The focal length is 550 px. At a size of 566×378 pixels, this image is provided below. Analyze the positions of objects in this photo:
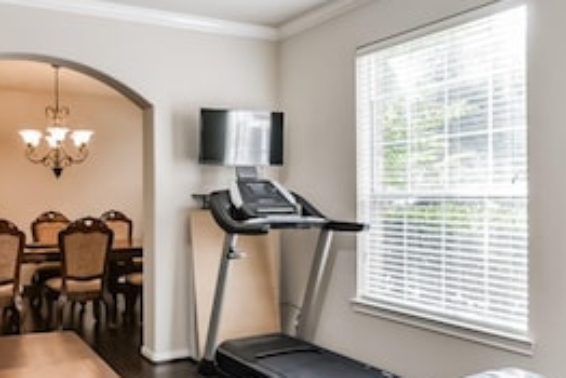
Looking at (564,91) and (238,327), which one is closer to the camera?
(564,91)

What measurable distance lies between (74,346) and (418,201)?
2309mm

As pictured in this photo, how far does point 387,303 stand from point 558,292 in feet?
3.64

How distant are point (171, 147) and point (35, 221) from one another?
312cm

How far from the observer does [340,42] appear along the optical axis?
4257 millimetres

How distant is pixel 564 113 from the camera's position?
2976 mm

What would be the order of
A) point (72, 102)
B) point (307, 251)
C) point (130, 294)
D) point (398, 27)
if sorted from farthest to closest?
point (72, 102)
point (130, 294)
point (307, 251)
point (398, 27)

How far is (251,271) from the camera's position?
4491mm

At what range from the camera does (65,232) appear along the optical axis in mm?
4717

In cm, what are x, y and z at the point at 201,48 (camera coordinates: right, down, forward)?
(-70, -116, 443)

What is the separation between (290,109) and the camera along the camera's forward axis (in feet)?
15.6

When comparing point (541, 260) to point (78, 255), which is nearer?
point (541, 260)

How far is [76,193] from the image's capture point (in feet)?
24.0

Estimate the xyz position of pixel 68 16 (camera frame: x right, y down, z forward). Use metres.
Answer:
(-1.57, -1.26, 3.72)

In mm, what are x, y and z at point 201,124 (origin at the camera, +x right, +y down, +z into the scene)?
(-662, -508, 4217)

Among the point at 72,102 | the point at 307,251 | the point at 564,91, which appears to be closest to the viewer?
the point at 564,91

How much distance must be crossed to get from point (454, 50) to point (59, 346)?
2.91m

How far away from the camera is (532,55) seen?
10.1 ft

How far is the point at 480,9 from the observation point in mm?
3324

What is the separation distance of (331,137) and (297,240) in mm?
904

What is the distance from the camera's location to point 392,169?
3924mm

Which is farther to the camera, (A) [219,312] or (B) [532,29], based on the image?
(A) [219,312]

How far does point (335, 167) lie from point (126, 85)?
1710 millimetres
